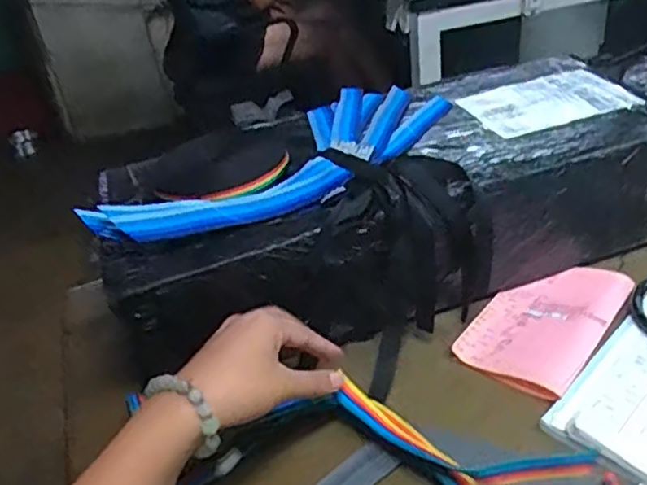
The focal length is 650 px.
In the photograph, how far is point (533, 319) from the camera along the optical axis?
0.54m

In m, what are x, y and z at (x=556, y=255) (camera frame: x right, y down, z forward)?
(0.208, 0.011, 0.568)

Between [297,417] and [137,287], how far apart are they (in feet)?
0.50

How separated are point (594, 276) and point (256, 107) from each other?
1834 mm

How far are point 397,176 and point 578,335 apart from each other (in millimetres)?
199

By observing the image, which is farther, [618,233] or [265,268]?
[618,233]

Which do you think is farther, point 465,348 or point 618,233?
point 618,233

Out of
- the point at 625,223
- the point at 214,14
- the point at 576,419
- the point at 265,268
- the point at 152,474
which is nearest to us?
the point at 152,474

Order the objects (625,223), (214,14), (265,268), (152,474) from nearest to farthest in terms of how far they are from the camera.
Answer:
(152,474)
(265,268)
(625,223)
(214,14)

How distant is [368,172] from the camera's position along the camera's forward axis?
0.50 m

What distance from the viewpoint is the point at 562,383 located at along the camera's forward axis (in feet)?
1.57

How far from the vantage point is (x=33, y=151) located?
2.50m

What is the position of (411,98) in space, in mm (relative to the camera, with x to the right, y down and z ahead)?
(88, -143, 642)

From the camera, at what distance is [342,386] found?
18.38 inches

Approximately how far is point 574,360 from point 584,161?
16.1 cm

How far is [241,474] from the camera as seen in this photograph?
0.46 metres

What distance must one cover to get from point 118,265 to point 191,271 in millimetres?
65

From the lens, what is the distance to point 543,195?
51.9cm

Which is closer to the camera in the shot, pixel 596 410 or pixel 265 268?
pixel 596 410

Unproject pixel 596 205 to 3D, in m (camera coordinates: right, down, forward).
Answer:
(0.237, -0.032, 0.548)

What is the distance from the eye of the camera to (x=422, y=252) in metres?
0.51

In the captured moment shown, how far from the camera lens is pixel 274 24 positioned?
6.428ft

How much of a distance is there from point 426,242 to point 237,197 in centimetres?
15.4
